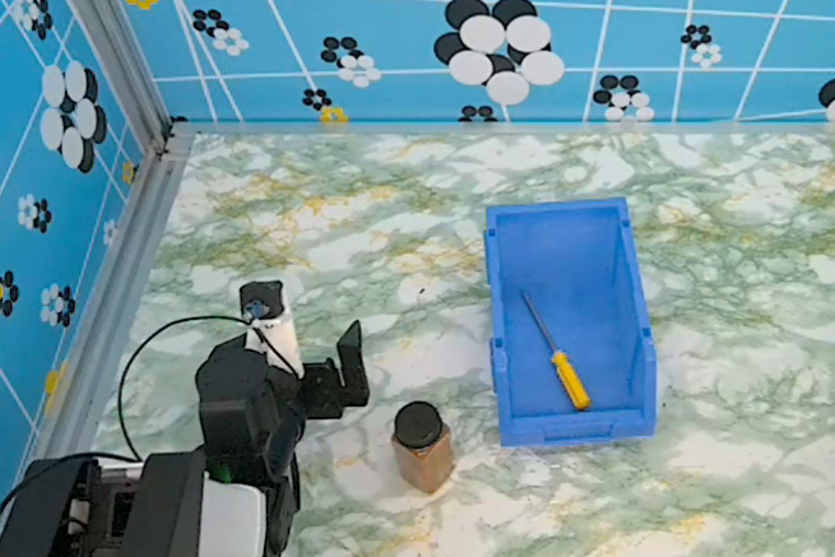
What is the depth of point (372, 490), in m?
0.915
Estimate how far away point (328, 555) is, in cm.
88.4
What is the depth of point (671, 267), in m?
1.087
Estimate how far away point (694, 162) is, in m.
1.194
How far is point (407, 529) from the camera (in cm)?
89.5
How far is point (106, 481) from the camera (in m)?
0.536
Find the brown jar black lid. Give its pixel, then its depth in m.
(423, 441), 0.847 m
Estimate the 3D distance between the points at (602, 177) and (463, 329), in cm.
27.6
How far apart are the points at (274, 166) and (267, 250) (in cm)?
13.5
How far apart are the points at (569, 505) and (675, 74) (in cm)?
57.0
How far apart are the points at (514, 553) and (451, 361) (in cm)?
22.4
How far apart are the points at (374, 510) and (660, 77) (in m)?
0.637
